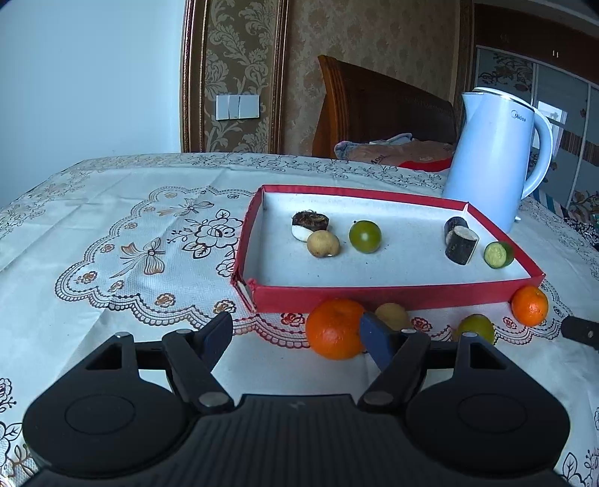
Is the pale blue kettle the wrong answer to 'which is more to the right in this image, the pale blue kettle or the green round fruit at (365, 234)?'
no

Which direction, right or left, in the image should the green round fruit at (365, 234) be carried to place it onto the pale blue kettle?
right

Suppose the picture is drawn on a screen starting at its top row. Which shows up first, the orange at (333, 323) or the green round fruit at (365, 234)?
the green round fruit

